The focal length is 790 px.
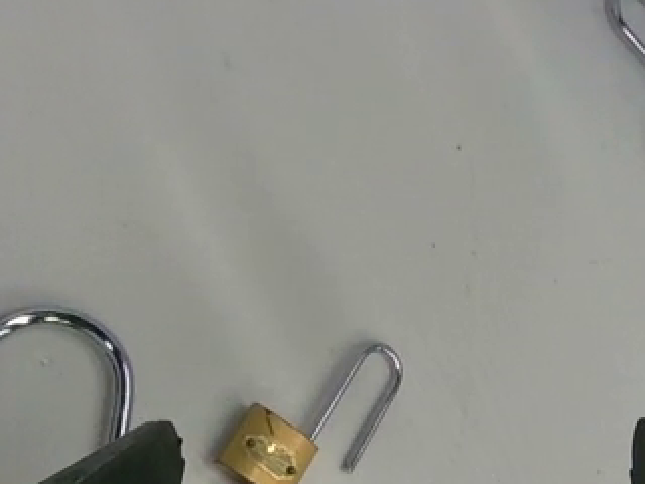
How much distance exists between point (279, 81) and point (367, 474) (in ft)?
0.548

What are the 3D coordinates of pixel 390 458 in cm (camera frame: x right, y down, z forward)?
(2.7, 8.7, 30.9)

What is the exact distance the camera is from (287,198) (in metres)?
0.328

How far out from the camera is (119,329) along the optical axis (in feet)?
0.940

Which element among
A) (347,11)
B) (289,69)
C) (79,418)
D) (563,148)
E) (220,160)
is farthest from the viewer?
(563,148)

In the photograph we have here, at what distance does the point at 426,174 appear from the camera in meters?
0.359

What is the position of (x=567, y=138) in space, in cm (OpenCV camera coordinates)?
(12.6, -5.3, 40.1)

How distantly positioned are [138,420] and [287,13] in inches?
7.30

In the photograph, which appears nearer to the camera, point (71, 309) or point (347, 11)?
point (71, 309)

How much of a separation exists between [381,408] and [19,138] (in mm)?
166

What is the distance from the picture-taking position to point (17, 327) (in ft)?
0.899

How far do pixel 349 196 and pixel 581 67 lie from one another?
0.168m

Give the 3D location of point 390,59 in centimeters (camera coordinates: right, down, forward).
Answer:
(3.2, -8.3, 37.2)

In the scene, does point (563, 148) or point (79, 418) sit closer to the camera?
point (79, 418)

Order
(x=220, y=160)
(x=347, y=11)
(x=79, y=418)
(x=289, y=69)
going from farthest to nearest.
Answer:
(x=347, y=11) → (x=289, y=69) → (x=220, y=160) → (x=79, y=418)

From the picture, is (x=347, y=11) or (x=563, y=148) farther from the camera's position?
(x=563, y=148)

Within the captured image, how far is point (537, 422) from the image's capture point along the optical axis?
341 mm

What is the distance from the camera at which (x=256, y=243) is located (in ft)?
1.040

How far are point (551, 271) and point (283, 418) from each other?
153 mm

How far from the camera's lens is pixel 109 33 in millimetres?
322

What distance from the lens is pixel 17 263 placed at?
0.281m

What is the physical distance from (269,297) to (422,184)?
93mm

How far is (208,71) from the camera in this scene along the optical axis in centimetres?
33.3
